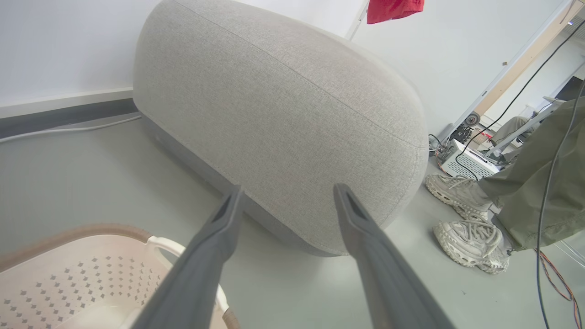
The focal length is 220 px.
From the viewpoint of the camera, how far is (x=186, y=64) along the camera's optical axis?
0.348 meters

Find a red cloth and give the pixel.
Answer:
(395, 9)

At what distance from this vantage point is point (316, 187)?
32.6 cm

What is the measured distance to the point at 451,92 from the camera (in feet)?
4.323

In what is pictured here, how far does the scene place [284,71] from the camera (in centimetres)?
30.9

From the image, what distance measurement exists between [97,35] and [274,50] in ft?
1.331

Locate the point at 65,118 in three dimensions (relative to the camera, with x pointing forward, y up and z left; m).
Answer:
(0.465, 0.126, 0.511)

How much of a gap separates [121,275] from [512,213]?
3.009ft

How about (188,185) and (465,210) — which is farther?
(465,210)

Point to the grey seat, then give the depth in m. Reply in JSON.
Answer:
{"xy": [283, 114], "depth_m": 0.311}

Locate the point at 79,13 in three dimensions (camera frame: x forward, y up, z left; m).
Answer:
(0.378, 0.302, 0.401)

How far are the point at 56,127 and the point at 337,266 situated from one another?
27.42 inches

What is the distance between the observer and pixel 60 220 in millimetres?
333

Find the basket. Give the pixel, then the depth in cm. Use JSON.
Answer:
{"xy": [68, 233], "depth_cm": 20.3}

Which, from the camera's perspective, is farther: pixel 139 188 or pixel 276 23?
pixel 139 188

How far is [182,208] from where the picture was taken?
1.470 ft

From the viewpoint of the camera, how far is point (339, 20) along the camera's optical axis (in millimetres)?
1209

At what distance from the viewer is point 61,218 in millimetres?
336

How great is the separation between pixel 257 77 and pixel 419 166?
26.0cm

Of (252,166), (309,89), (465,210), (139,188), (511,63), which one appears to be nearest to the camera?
(309,89)
